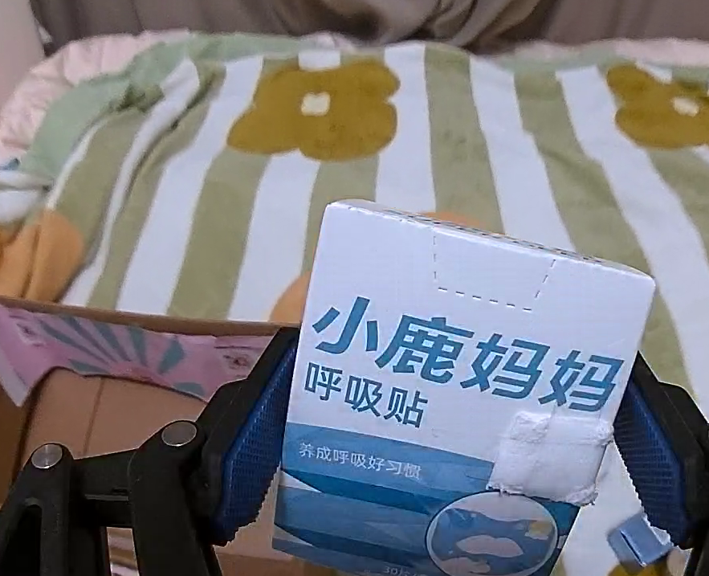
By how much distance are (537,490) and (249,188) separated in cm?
52.2

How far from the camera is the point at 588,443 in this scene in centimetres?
8.4

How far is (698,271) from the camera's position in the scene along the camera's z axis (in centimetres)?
39.7

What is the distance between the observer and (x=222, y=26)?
0.911 metres

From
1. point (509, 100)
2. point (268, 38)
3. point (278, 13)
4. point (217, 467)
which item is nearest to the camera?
point (217, 467)

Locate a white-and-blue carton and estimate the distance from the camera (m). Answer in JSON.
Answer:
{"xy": [466, 410], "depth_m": 0.088}

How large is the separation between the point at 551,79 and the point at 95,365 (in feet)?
2.391

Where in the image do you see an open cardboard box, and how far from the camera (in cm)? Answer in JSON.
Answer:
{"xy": [77, 426], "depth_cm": 38.6}

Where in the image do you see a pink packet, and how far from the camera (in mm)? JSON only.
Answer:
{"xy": [117, 354], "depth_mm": 374}

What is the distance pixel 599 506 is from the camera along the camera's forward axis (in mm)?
304

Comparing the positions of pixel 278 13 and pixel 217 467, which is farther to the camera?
pixel 278 13

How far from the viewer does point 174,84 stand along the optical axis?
73.5 cm

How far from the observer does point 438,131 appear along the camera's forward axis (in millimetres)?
615

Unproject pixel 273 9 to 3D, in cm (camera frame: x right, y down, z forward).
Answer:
(-19.5, -57.2, 91.5)

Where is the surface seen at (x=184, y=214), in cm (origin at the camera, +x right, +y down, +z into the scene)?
(-20.0, -7.7, 54.6)

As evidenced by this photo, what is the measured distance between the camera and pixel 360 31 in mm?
846

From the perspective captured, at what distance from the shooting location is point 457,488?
0.091 m

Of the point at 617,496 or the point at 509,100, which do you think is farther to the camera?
the point at 509,100

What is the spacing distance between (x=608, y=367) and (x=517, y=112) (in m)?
0.645

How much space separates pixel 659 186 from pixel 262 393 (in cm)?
53.9
